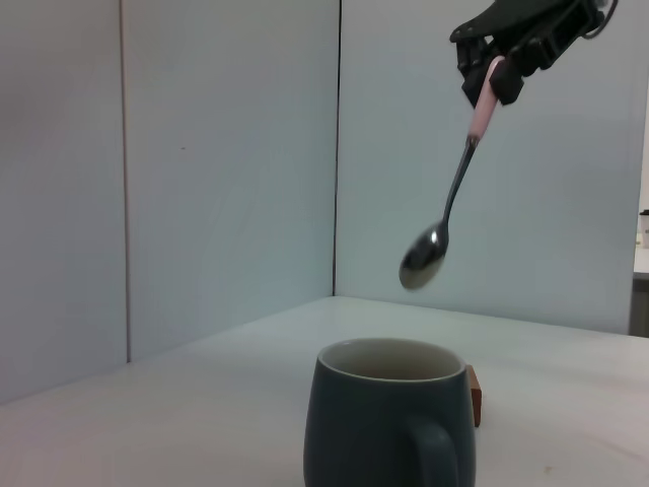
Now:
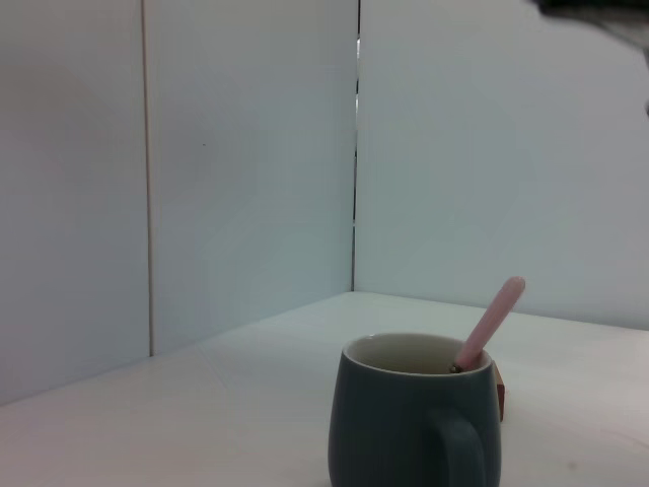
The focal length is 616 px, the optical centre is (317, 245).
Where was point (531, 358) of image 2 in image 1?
[508, 362]
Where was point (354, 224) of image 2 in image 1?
[334, 229]
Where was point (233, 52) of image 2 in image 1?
[213, 56]
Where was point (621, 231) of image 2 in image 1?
[596, 237]
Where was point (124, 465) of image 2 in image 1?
[98, 473]
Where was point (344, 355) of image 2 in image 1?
[319, 361]
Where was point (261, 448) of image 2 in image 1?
[237, 455]
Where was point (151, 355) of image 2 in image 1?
[128, 361]
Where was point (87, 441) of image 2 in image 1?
[61, 449]
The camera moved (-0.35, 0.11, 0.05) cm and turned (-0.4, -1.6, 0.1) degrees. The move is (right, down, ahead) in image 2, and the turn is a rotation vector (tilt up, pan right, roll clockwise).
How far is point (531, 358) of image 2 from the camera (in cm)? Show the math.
Same point in image 1: (508, 362)
Lens distortion: small
With the camera's turn undone = (508, 362) rotated by (0.4, 1.6, -0.1) degrees = (527, 358)
Disparity in x = 527 - 531 = -4 px, too small to triangulate
Estimated depth: about 63.1 cm
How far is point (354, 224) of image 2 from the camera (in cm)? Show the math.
Same point in image 1: (334, 229)
Lens distortion: small
With the camera's turn undone = (334, 229) rotated by (0.4, 1.6, -0.1) degrees = (351, 225)
Disparity in x = 351 - 354 = -3 px, too small to triangulate
Estimated depth: about 93.9 cm
